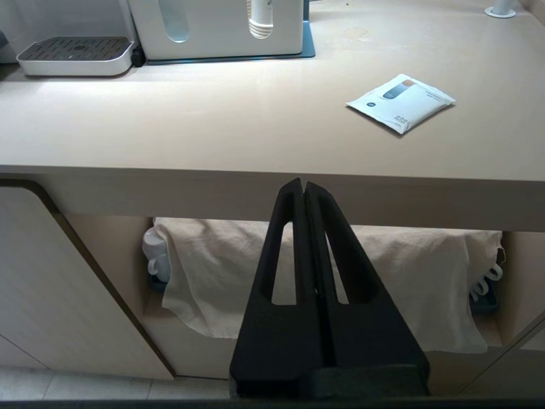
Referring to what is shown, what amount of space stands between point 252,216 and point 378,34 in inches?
17.51

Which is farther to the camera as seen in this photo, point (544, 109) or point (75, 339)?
point (75, 339)

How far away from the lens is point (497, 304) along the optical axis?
79.3 cm

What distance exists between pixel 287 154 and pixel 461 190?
214 millimetres

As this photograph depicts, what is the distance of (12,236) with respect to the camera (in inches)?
23.13

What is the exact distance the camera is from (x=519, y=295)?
0.721 m

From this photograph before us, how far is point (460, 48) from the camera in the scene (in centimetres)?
64.0

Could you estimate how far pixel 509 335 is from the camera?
0.759 m

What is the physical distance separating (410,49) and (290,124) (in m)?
0.305

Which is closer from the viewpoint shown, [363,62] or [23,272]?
[363,62]

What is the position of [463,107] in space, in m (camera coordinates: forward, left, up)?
(0.519, -0.271, 0.138)

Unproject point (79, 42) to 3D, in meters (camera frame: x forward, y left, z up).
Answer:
(0.652, 0.347, 0.291)

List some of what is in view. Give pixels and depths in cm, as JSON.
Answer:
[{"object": "matte beige countertop", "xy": [191, 130], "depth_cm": 50.5}]

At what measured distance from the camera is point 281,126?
0.505 metres

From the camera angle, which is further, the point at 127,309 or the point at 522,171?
the point at 127,309

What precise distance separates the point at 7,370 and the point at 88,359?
1.229 feet

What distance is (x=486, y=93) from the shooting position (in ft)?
1.775

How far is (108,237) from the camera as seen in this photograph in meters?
0.673
